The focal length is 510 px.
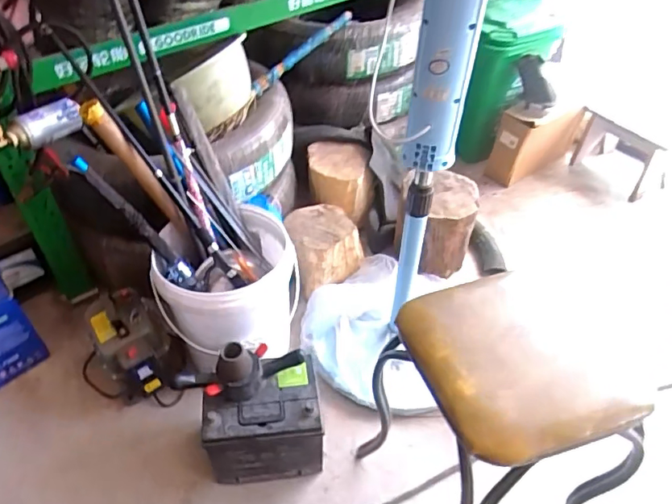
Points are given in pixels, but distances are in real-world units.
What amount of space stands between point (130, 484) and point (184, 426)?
6.27 inches

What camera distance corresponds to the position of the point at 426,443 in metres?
1.128

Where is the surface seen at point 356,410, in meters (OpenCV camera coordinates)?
(0.042, 0.359, 1.155)

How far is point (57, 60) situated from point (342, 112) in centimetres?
84.8

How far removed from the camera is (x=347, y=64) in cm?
156.7

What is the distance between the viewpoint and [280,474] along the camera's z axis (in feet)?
3.431

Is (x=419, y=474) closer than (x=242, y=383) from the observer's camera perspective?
No

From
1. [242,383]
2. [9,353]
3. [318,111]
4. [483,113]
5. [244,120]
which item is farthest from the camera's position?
[483,113]

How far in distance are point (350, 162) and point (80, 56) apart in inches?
30.98

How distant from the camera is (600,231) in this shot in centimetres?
175.4

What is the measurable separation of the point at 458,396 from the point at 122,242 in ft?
2.982

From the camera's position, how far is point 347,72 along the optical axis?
5.167 ft

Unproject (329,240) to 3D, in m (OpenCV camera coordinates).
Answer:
(-0.022, -0.028, 1.330)

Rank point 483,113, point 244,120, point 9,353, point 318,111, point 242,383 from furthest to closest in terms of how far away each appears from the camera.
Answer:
point 483,113, point 318,111, point 244,120, point 9,353, point 242,383

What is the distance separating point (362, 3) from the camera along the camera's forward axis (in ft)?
5.057

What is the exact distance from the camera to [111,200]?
39.07 inches

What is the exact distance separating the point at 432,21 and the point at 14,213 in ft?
3.727

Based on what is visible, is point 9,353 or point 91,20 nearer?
point 91,20

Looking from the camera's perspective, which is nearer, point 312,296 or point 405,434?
point 405,434

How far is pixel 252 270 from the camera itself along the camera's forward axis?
1134mm

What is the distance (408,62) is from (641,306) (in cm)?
98.0

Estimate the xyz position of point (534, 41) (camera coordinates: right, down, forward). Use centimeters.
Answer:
(59.1, -63.4, 162.8)

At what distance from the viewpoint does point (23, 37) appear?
1.013 metres
